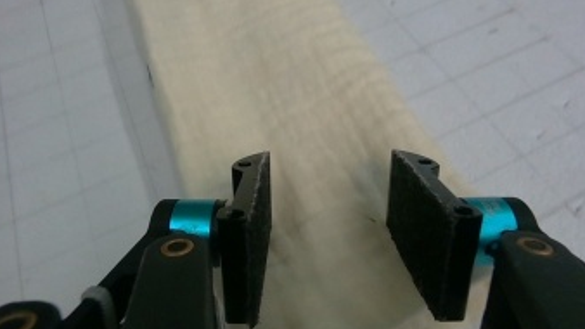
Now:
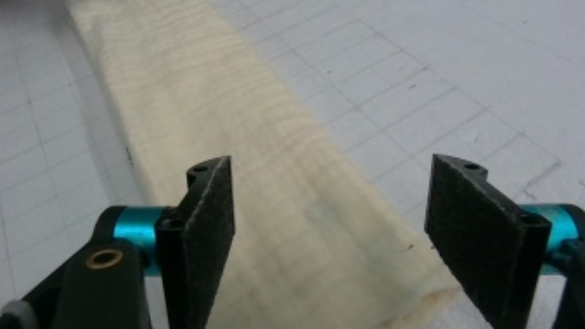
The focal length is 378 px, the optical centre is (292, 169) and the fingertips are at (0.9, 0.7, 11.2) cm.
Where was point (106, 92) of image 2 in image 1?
out of view
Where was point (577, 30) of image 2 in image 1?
out of view
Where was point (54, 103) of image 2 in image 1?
[69, 5]
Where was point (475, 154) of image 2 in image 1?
[563, 123]
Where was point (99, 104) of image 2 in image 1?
[119, 12]
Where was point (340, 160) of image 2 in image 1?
[400, 110]
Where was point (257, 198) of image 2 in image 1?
[297, 149]
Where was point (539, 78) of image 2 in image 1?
out of view
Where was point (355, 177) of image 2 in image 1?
[417, 133]
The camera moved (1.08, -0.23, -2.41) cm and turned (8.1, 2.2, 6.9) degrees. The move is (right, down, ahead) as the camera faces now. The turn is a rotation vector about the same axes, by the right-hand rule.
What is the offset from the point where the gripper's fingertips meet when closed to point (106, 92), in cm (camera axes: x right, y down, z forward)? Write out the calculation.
Same point in image 1: out of view, so can't triangulate
Estimated depth ≈ 20.9 cm
Right of the camera = (x − centre x) × depth ÷ focal length = (106 − 292) × 20.9 ÷ 378 = -10.3 cm
Down from the camera = (y − centre y) × depth ÷ focal length = (92 − 169) × 20.9 ÷ 378 = -4.3 cm
From the fingertips = (right, down, depth) − fingertips = (-10.3, -4.3, 20.9) − (0.9, 0.7, 11.2) = (-11.2, -5.0, 9.7) cm
If I closed now, would that point be between the fingertips? no
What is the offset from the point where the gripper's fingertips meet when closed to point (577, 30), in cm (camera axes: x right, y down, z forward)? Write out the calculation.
Same point in image 1: out of view, so can't triangulate
Estimated depth ≈ 20.5 cm
Right of the camera ≈ 15.7 cm
Down from the camera ≈ -7.6 cm
From the fingertips = (right, down, depth) − fingertips = (15.7, -7.6, 20.5) − (0.9, 0.7, 11.2) = (14.8, -8.3, 9.3) cm
If I closed now, would that point be between the fingertips? no
